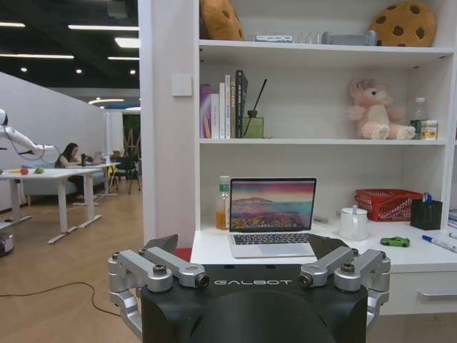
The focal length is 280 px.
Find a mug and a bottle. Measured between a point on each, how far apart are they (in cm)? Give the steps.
Mug: at (354, 218), depth ≈ 94.8 cm
Bottle: at (223, 201), depth ≈ 106.3 cm
Difference across the image ≈ 44.9 cm
Depth difference = 106.3 - 94.8 = 11.5 cm
Total distance = sqrt(difference across the image^2 + depth difference^2) = sqrt(44.9^2 + 11.5^2) = 46.3 cm
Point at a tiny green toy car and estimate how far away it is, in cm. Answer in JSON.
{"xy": [395, 241], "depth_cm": 89.7}
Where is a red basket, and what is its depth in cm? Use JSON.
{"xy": [386, 205], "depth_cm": 117.2}
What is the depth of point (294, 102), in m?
1.274
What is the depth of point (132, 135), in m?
5.911
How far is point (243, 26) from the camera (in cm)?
121.3
